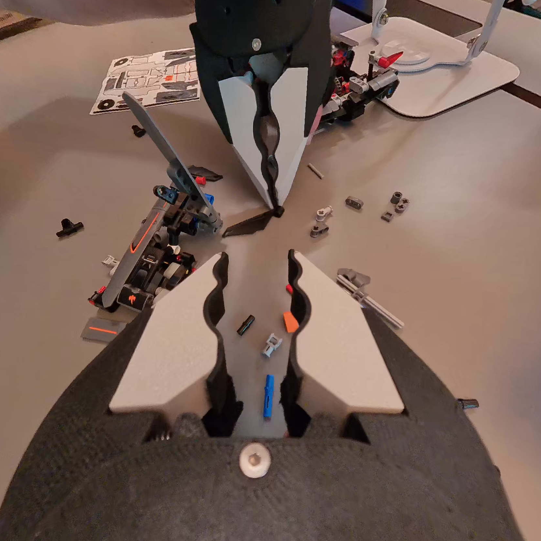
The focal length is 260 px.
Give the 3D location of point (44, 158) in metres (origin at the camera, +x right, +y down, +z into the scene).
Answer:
(-0.273, -0.134, 0.306)

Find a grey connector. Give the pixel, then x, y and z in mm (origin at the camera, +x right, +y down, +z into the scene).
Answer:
(272, 344), at (0, 50, 175)

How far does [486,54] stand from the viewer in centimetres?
35.4

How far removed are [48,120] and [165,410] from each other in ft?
1.526

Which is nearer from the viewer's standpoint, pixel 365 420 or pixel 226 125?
pixel 365 420

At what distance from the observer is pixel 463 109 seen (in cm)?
30.8

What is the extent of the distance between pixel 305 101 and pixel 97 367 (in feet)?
0.645

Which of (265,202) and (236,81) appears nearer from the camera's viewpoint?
(236,81)

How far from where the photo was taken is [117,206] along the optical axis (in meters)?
0.260

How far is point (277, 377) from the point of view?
17.1 cm

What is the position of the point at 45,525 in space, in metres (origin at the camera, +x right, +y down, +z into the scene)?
(-0.036, 0.040, 0.038)

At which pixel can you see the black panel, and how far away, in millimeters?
(247, 225), 237 millimeters

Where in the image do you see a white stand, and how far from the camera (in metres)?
[436, 65], 0.345 metres

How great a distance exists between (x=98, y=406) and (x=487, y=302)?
0.235 metres

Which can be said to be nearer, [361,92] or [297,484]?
[297,484]

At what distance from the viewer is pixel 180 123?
1.072 feet

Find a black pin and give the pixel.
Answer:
(246,325)

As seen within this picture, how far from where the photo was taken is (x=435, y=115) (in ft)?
1.002

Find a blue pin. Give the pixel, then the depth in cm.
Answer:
(268, 396), 16.0 cm

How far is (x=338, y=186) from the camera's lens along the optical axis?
0.258 meters

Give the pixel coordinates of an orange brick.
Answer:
(290, 322)

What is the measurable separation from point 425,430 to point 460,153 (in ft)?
0.991

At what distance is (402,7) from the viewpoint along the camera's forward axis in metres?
0.455
